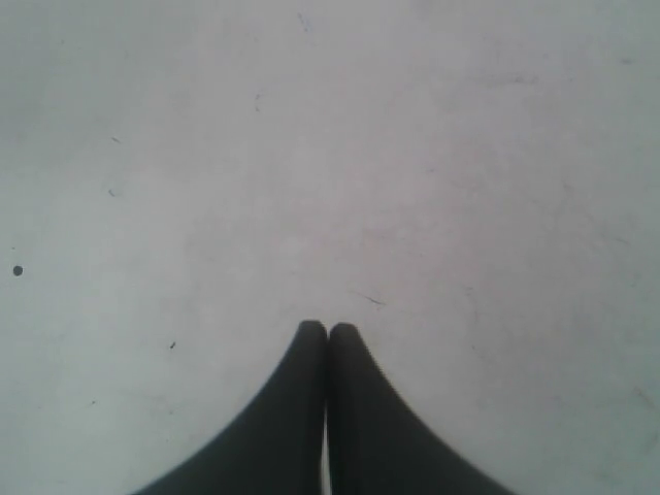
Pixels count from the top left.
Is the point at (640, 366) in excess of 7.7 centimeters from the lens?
Yep.
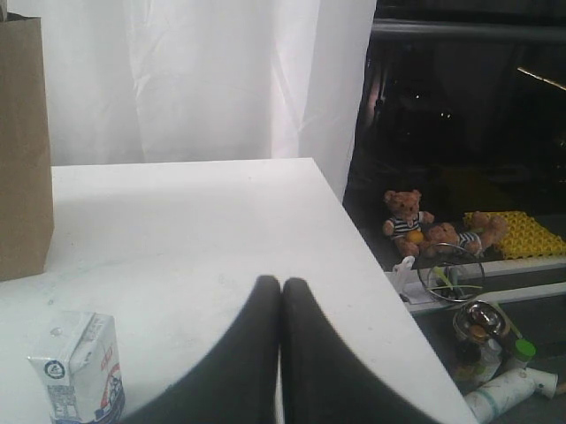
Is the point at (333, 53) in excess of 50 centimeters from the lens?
Yep.
